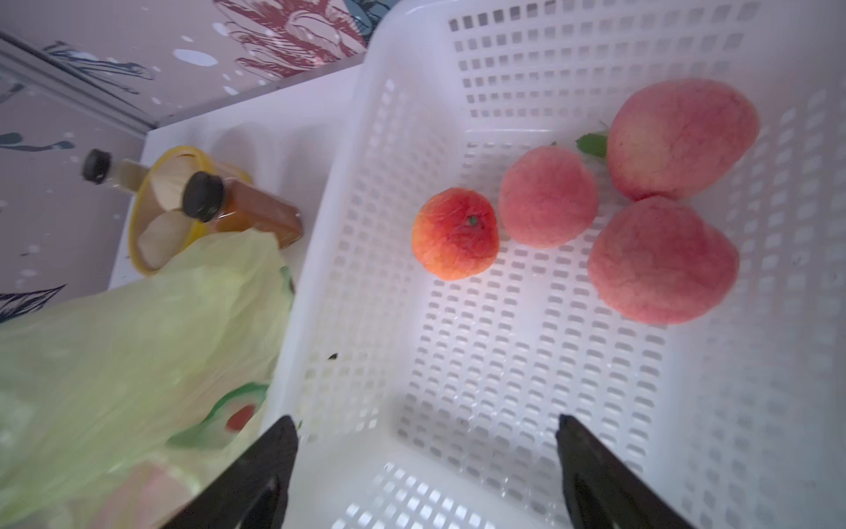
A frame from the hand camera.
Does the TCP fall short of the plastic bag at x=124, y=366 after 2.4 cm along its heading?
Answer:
yes
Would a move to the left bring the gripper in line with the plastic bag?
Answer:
yes
